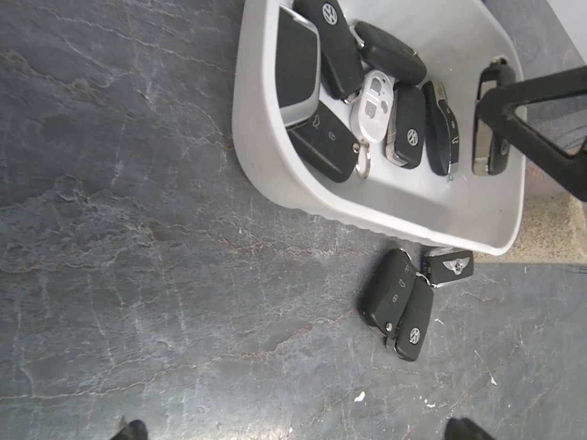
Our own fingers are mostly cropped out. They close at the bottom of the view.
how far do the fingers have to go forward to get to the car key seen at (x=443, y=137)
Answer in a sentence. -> Counting only the direction the gripper points, the car key seen at (x=443, y=137) is ahead of the jaw tips by 0.232 metres.
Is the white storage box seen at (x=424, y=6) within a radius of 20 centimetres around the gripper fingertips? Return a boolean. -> false
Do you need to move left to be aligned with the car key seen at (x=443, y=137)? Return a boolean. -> false
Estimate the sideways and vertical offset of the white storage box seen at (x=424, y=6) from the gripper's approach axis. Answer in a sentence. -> It's 0.091 metres to the right and 0.135 metres up in the gripper's frame.
